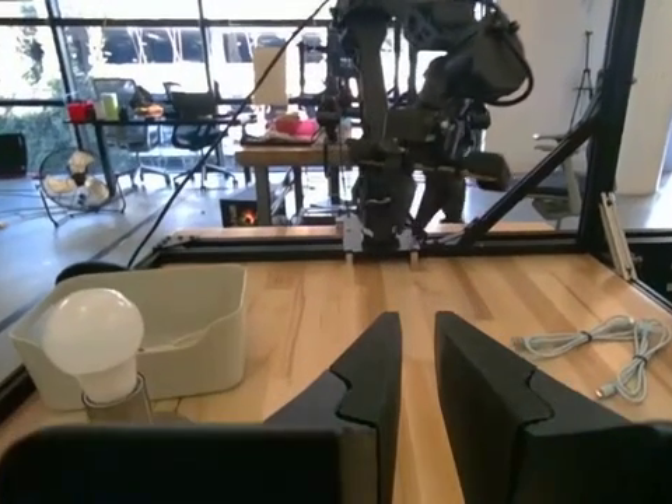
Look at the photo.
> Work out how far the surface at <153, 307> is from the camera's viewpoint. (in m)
0.533 metres
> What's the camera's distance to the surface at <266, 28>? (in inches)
136.7 inches
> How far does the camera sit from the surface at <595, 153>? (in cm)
67.9 centimetres
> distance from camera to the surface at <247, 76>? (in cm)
356.8 centimetres
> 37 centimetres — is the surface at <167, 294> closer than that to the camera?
No
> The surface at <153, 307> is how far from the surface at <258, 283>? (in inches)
6.8 inches
